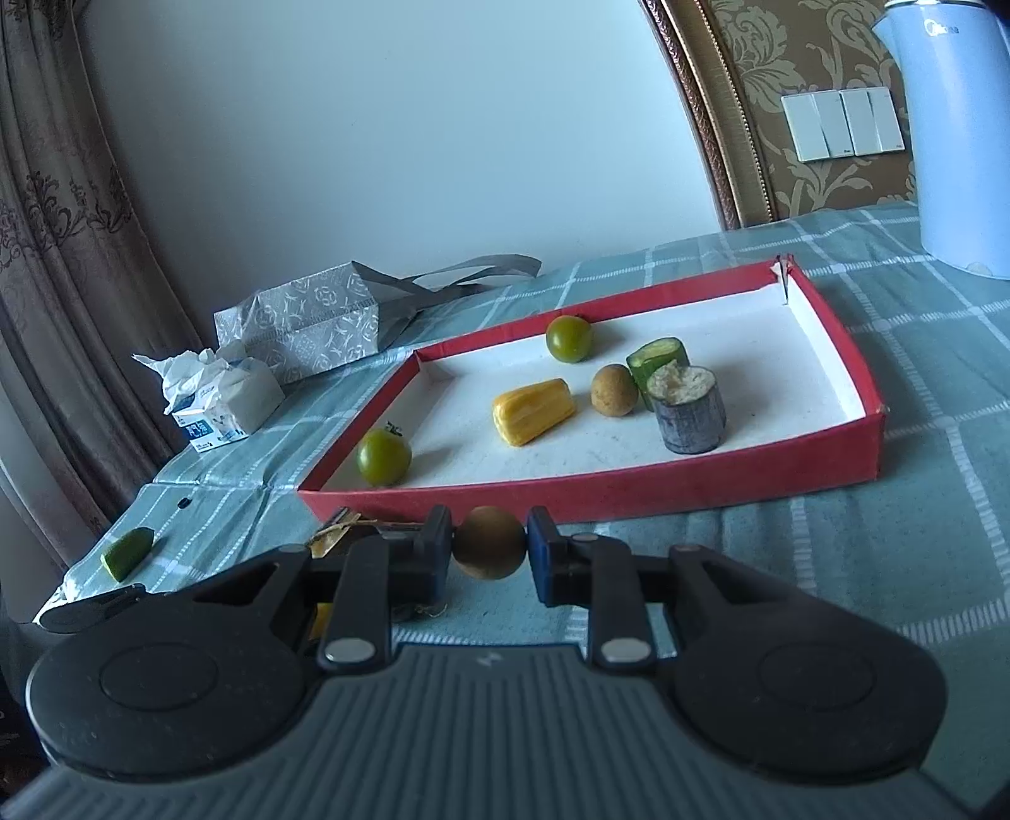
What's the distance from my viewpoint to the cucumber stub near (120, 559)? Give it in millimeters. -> 336
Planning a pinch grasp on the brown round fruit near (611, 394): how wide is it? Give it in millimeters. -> 26
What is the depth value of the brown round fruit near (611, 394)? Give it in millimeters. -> 252
